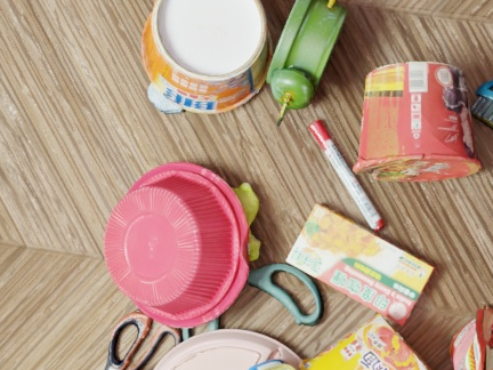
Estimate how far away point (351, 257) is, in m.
1.192
